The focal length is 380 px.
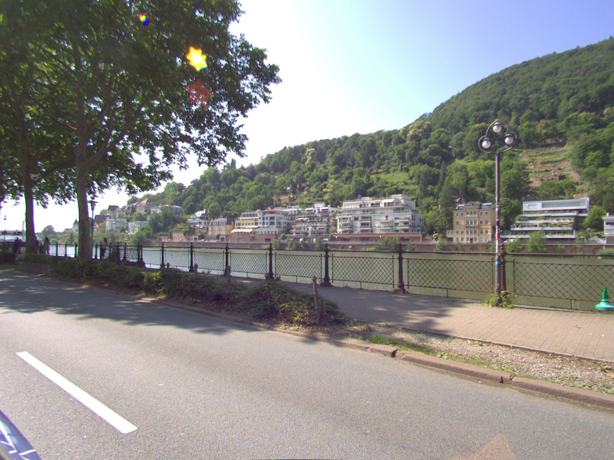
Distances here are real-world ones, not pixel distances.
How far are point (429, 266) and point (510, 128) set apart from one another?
11.6 feet

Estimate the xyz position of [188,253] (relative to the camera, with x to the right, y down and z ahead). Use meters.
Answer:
(-5.24, 1.01, 16.85)

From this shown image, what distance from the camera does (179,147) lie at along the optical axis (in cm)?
2379

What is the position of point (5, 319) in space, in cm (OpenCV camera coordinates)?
(-566, 163, 708)

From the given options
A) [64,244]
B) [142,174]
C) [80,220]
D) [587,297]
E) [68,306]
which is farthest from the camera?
[64,244]

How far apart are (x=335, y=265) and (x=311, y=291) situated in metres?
1.17

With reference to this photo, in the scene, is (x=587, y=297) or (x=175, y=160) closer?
(x=587, y=297)

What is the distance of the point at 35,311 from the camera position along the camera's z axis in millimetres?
8032

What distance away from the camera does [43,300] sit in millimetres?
9735

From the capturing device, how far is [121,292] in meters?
11.4

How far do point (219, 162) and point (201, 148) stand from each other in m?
1.30

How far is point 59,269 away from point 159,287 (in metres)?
7.68

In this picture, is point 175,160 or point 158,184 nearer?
point 175,160

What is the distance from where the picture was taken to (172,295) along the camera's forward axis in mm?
9876

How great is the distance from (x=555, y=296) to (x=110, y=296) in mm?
11141

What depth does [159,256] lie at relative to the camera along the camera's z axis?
60.4 ft

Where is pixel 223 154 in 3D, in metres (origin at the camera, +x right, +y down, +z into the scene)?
(-5.00, -4.39, 22.70)

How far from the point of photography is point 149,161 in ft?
88.9

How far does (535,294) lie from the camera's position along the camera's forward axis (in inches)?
322

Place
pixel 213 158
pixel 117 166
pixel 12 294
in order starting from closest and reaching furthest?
pixel 12 294
pixel 213 158
pixel 117 166

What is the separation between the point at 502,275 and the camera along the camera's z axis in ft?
26.8

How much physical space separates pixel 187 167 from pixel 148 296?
52.1 feet
